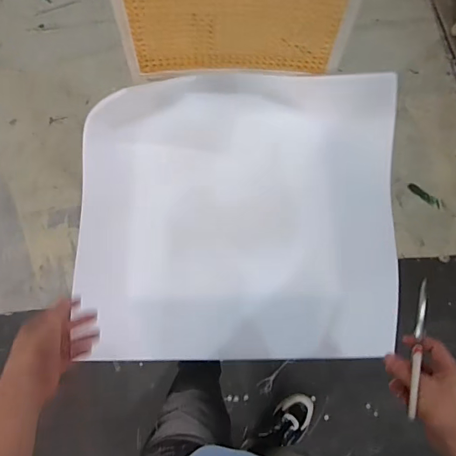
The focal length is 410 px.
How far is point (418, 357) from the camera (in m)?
0.569
